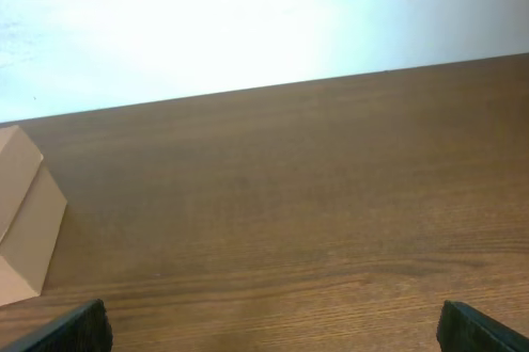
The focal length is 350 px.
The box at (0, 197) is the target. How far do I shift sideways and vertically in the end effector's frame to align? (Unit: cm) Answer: left 22.5 cm and down 4.9 cm
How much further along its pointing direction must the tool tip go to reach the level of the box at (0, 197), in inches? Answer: 7.0 in
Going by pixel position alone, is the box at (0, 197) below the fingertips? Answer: no
